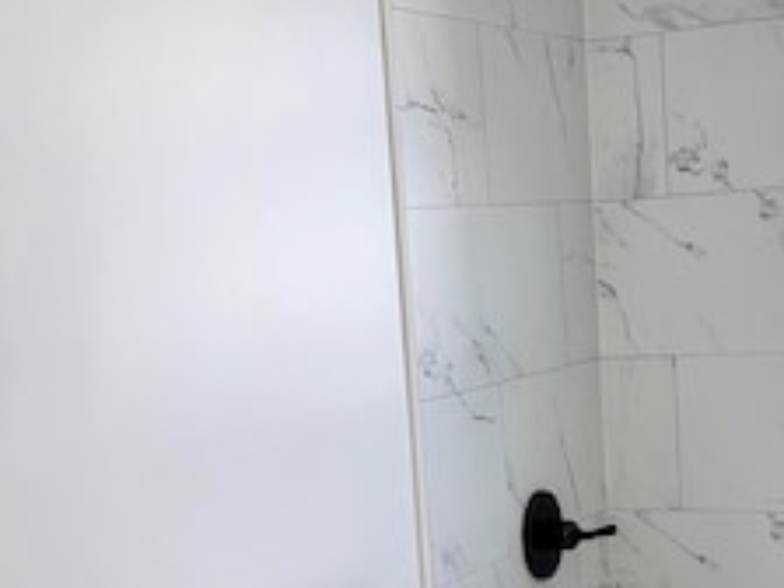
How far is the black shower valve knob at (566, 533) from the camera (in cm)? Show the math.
Edges: (520, 534), (617, 534)
Physical size ≈ 18.7 cm
Apparent size = 617 − 520 = 97 px
Focal length ≈ 1670 px
Depth = focal length × physical size / apparent size = 1670 × 18.7 / 97 = 321.9 cm
